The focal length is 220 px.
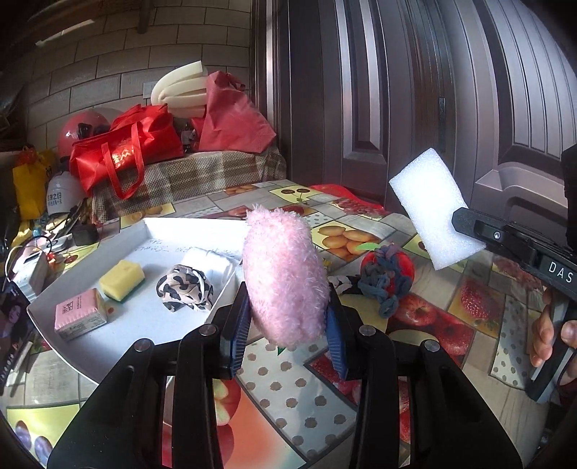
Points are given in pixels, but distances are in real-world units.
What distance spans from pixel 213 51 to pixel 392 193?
1.098 metres

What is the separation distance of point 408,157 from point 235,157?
1.926 feet

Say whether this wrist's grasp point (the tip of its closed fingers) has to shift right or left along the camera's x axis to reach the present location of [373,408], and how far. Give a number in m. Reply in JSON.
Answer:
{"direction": "right", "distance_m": 0.024}

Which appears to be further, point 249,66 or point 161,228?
point 249,66

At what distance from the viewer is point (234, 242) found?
1.156 feet

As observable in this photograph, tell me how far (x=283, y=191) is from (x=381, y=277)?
1.585 ft

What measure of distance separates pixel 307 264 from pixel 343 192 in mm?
827

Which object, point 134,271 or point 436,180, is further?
point 134,271

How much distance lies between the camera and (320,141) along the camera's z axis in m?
0.917

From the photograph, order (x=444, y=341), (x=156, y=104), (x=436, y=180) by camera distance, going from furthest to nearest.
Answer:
(x=156, y=104)
(x=444, y=341)
(x=436, y=180)

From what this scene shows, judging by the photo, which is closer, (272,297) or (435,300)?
(272,297)

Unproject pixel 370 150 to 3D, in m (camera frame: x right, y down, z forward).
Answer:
(0.317, -0.322, 0.751)

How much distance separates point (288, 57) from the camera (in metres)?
0.694

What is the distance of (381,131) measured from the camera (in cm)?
68.1

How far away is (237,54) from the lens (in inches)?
34.51

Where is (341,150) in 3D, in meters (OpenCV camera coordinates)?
(0.234, -0.360, 0.864)

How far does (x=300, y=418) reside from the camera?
0.395 feet

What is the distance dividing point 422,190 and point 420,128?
17.83 inches

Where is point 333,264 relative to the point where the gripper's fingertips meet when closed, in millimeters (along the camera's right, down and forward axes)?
(69, 6, 184)

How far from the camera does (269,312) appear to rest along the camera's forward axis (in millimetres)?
91

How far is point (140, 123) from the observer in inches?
21.04

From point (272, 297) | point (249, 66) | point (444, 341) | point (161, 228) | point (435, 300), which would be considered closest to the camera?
point (272, 297)

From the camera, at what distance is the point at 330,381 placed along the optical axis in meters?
0.149

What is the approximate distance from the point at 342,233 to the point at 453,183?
10.55 inches

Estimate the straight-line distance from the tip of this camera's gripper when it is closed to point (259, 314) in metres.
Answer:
0.038

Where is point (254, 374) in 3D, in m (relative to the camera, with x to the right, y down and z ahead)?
(-0.026, 0.115, 0.158)

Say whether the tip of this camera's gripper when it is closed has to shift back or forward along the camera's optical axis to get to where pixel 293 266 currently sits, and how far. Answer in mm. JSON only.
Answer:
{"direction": "back", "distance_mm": 34}
